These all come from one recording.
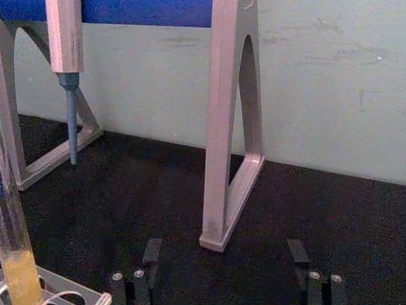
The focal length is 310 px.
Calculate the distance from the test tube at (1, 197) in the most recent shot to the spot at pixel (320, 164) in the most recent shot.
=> Just about 35.9 centimeters.
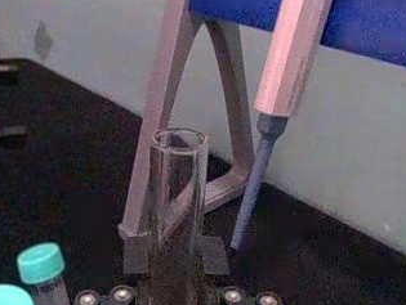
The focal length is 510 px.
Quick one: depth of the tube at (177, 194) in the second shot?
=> It's about 14.1 centimeters away.
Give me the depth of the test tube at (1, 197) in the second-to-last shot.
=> 18.5 centimeters.
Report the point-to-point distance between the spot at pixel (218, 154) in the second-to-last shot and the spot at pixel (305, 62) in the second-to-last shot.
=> 17.0 centimeters or so.
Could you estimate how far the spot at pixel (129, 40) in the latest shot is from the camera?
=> 65.8 centimeters from the camera.
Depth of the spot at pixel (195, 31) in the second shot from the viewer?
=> 39.7 centimeters.
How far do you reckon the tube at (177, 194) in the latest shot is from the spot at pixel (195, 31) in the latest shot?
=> That's roughly 27.8 centimeters.
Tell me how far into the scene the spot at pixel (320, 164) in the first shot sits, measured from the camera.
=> That's 41.1 centimeters.
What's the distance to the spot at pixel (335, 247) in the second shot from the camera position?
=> It's roughly 46.4 centimeters from the lens.
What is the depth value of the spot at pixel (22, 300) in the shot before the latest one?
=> It's 20.1 centimeters away.
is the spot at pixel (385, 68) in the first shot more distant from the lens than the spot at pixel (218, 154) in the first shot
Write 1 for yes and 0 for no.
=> 1
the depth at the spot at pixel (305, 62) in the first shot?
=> Looks like 35.2 centimeters.
